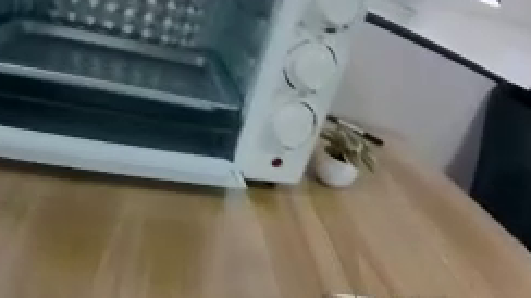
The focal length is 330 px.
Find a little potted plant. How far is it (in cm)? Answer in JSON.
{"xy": [347, 153], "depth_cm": 41.1}
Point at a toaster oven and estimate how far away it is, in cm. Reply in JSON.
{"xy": [90, 14], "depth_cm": 42.1}
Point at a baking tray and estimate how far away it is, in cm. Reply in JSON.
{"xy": [22, 48], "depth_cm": 32.0}
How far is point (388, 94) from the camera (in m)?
0.800
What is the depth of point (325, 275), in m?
0.287
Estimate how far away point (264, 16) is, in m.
0.315
